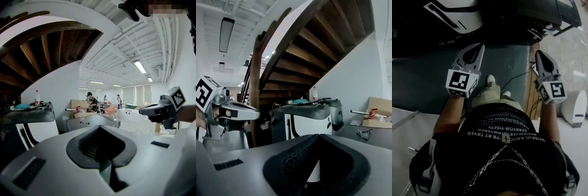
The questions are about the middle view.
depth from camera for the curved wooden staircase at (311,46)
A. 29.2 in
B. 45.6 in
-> B
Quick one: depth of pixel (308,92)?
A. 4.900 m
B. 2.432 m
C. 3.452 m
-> B
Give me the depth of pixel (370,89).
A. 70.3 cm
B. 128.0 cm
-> B
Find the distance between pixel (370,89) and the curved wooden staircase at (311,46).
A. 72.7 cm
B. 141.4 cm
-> B
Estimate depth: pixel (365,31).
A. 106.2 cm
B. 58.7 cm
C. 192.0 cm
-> A
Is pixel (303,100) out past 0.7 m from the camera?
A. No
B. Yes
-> B
